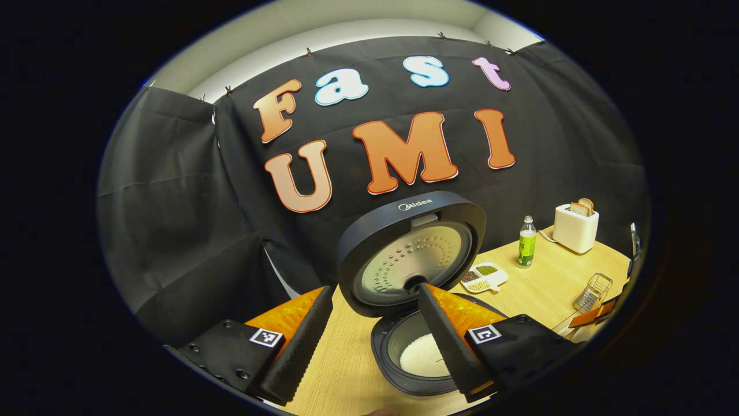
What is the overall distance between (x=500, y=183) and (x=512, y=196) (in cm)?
10.4

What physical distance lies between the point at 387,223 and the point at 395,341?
27.8cm

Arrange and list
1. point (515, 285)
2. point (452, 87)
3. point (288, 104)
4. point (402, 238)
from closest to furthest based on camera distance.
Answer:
1. point (402, 238)
2. point (515, 285)
3. point (452, 87)
4. point (288, 104)

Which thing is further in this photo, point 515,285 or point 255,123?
point 255,123

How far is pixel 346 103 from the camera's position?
61.8cm

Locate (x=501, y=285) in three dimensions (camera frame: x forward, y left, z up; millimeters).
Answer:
(424, -414, -268)

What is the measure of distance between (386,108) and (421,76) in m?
0.238

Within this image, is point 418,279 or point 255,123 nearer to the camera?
point 418,279

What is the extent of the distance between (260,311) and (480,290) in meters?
0.948

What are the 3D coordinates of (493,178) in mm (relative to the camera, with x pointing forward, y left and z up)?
(616, -505, 145)

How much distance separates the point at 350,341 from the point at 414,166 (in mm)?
689

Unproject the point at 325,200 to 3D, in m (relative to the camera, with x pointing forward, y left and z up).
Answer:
(0.735, 0.177, 0.044)

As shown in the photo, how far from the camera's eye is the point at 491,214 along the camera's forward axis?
2.158ft

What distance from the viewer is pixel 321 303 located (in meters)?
0.115

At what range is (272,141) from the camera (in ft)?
2.315

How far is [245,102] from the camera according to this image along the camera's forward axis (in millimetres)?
666

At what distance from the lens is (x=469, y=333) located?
0.202ft

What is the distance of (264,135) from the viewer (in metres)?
0.703

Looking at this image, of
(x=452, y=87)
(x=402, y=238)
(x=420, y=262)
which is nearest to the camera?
(x=402, y=238)

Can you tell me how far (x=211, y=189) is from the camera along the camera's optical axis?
60.7 cm

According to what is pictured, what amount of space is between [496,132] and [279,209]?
106.4 cm

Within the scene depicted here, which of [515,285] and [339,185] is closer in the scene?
[515,285]

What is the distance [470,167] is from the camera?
61.0 cm
